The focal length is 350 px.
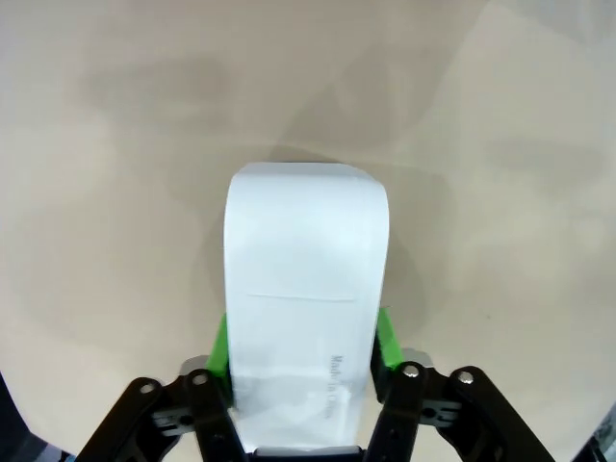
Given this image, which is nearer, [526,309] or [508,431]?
[508,431]

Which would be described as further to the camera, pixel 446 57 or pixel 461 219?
pixel 461 219

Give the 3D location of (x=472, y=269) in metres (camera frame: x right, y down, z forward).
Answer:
(0.088, 0.017, 0.172)

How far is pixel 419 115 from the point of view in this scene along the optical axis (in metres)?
0.147

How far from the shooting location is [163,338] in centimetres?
18.8

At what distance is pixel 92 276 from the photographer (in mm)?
176

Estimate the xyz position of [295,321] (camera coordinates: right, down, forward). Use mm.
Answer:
(-3, 26, 102)

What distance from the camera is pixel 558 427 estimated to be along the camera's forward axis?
0.734ft

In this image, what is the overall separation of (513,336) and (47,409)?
0.379 metres

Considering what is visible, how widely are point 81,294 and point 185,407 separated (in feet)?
0.449

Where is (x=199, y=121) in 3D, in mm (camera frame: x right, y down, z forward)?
(-49, -52, 149)

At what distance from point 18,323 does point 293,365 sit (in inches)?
9.13

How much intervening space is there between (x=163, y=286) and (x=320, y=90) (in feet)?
0.420

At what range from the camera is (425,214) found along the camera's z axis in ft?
0.531

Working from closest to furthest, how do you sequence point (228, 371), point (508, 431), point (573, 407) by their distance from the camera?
point (508, 431) < point (228, 371) < point (573, 407)

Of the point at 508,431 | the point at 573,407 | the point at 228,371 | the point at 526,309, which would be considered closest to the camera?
the point at 508,431

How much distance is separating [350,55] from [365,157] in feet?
0.154

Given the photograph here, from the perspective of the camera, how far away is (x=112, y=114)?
0.147 m

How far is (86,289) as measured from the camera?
0.588ft

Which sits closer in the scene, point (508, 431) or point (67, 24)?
point (508, 431)

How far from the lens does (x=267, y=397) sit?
10.9 centimetres

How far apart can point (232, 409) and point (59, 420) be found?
25.5 cm

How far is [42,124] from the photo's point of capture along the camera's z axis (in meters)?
0.147
